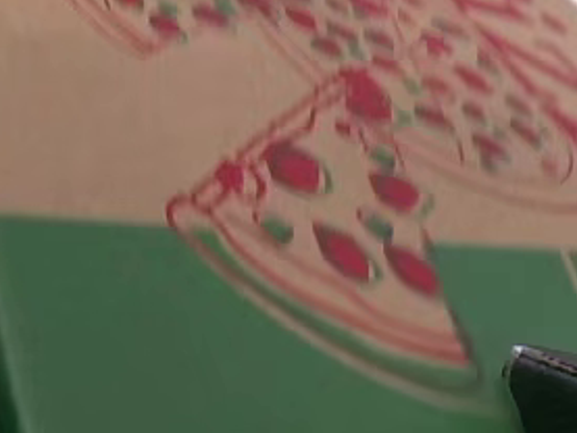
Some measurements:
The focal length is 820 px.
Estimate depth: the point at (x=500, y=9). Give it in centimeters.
24.1 centimeters.
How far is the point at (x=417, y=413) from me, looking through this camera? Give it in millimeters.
102 millimeters.
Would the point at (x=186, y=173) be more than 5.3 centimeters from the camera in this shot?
Yes.
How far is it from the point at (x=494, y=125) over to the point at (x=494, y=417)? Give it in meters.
0.087 meters.
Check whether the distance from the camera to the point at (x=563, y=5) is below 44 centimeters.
Yes.
